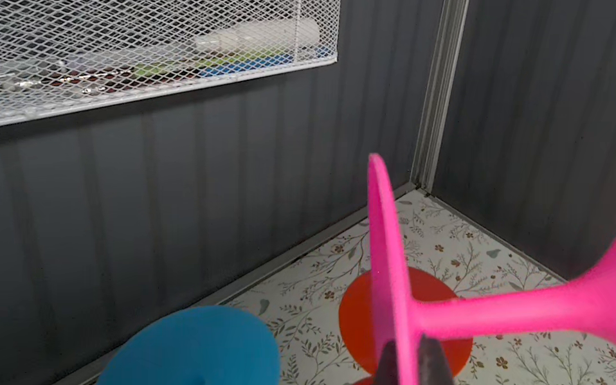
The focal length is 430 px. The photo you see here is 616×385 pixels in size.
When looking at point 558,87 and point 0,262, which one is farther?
point 558,87

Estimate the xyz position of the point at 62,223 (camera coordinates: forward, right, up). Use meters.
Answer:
(0.520, -0.238, -0.022)

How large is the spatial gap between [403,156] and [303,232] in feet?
0.859

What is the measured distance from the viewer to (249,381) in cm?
22.5

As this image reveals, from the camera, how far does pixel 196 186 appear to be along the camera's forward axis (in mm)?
599

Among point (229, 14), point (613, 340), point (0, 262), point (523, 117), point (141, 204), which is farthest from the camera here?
point (523, 117)

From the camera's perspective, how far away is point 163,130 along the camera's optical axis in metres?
0.532

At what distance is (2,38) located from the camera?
0.320m

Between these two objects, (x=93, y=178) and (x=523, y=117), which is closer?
(x=93, y=178)

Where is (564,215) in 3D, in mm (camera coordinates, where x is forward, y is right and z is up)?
(713, 461, -44)

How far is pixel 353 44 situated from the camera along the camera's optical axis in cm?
64.7

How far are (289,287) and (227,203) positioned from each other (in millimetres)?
151

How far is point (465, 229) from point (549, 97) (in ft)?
0.906

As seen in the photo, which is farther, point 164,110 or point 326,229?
point 326,229

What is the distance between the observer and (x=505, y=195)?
2.626ft

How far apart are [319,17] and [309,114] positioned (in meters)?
0.246

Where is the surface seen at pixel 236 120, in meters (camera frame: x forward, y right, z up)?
(0.585, -0.086, 0.090)

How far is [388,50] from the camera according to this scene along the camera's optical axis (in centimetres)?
70.3

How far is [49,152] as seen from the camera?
474 millimetres

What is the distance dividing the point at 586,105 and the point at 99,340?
0.745m

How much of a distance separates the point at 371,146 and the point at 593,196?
400mm

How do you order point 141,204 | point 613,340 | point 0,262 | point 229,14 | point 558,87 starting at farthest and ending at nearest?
point 558,87 → point 141,204 → point 0,262 → point 229,14 → point 613,340

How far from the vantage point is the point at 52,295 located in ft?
1.824
